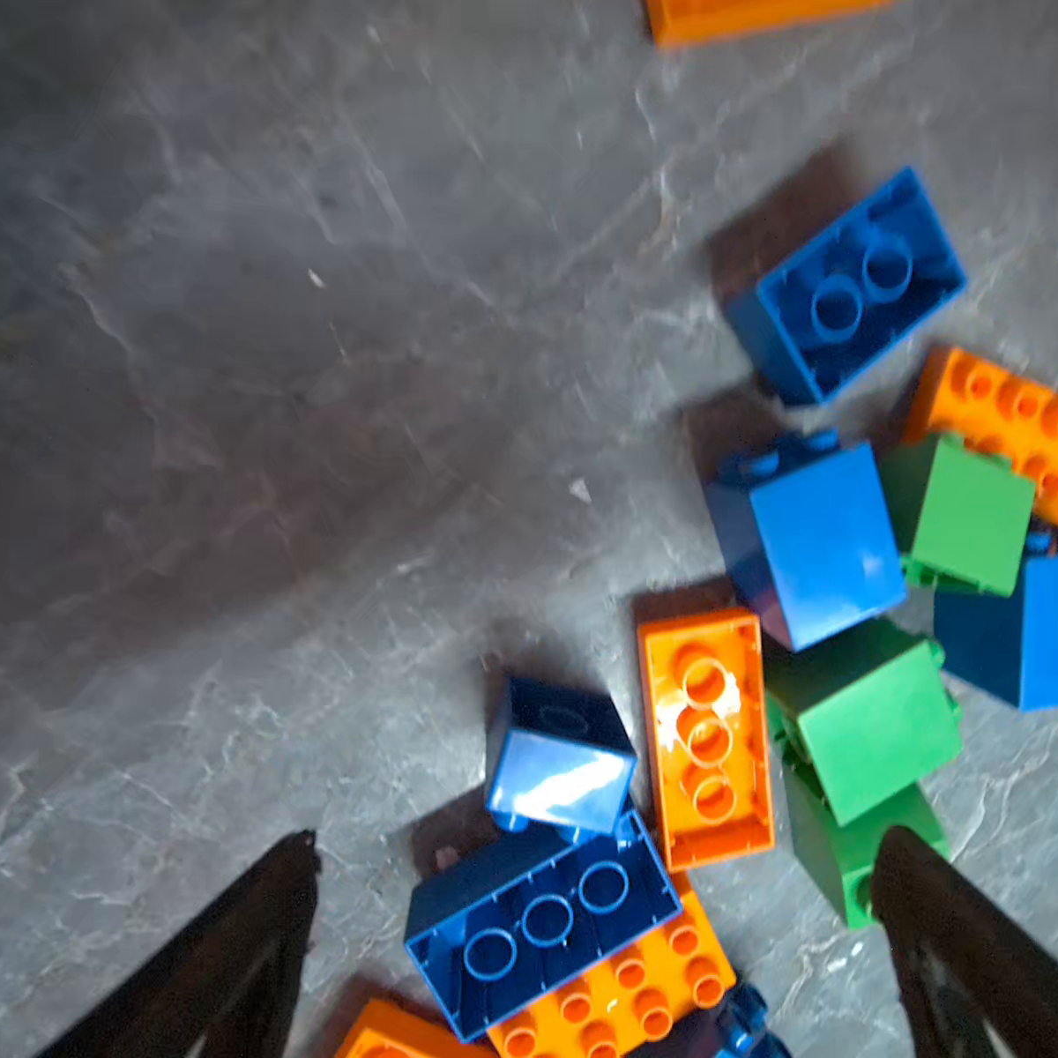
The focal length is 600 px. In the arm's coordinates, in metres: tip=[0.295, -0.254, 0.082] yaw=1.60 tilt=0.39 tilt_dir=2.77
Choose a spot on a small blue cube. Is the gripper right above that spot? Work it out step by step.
Small blue cube: pixel (561, 761)
Going straight down, the gripper lands at: (561, 742)
Gap right in the image ≈ 0.000 m
Gap up in the image ≈ -0.004 m
Image right, in the arm's axes = (cos(yaw), sin(yaw)) = (cos(1.60), sin(1.60)) = (-0.029, 1.000)
Image up, in the arm's axes = (-sin(yaw), cos(yaw)) = (-1.000, -0.029)
Move = gap right × image right + gap up × image up = 0.000 × (-0.029, 1.000) + (-0.004) × (-1.000, -0.029) = (0.004, 0.000) m
New position = tip + move = (0.295, -0.254) + (0.004, 0.000) = (0.299, -0.254) m
Length of the move = √(0.004² + 0.000²) = 0.004 m
Lined up (within 0.02 m)? 0.004 < 0.02, so yes
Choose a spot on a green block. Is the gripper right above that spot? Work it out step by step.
Green block: pixel (837, 871)
Going straight down, the gripper lands at: (561, 742)
Gap right in the image ≈ 0.074 m
Gap up in the image ≈ -0.043 m
Image right, in the arm's axes = (cos(yaw), sin(yaw)) = (cos(1.60), sin(1.60)) = (-0.029, 1.000)
Image up, in the arm's axes = (-sin(yaw), cos(yaw)) = (-1.000, -0.029)
Move = gap right × image right + gap up × image up = 0.074 × (-0.029, 1.000) + (-0.043) × (-1.000, -0.029) = (0.041, 0.075) m
New position = tip + move = (0.295, -0.254) + (0.041, 0.075) = (0.336, -0.179) m
Length of the move = √(0.041² + 0.075²) = 0.085 m
Lined up (within 0.02 m)? 0.085 ≥ 0.02, so no
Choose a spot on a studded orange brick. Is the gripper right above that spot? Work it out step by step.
Studded orange brick: pixel (636, 994)
Going straight down, the gripper lands at: (561, 742)
Gap right in the image ≈ 0.020 m
Gap up in the image ≈ -0.075 m
Image right, in the arm's axes = (cos(yaw), sin(yaw)) = (cos(1.60), sin(1.60)) = (-0.029, 1.000)
Image up, in the arm's axes = (-sin(yaw), cos(yaw)) = (-1.000, -0.029)
Move = gap right × image right + gap up × image up = 0.020 × (-0.029, 1.000) + (-0.075) × (-1.000, -0.029) = (0.074, 0.022) m
New position = tip + move = (0.295, -0.254) + (0.074, 0.022) = (0.369, -0.232) m
Length of the move = √(0.074² + 0.022²) = 0.077 m
Lined up (within 0.02 m)? 0.077 ≥ 0.02, so no
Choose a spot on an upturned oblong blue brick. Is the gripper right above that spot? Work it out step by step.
Upturned oblong blue brick: pixel (543, 924)
Going straight down, the gripper lands at: (561, 742)
Gap right in the image ≈ -0.005 m
Gap up in the image ≈ -0.053 m
Image right, in the arm's axes = (cos(yaw), sin(yaw)) = (cos(1.60), sin(1.60)) = (-0.029, 1.000)
Image up, in the arm's axes = (-sin(yaw), cos(yaw)) = (-1.000, -0.029)
Move = gap right × image right + gap up × image up = -0.005 × (-0.029, 1.000) + (-0.053) × (-1.000, -0.029) = (0.053, -0.003) m
New position = tip + move = (0.295, -0.254) + (0.053, -0.003) = (0.348, -0.257) m
Length of the move = √(0.053² + (-0.003)²) = 0.053 m
Lined up (within 0.02 m)? 0.053 ≥ 0.02, so no
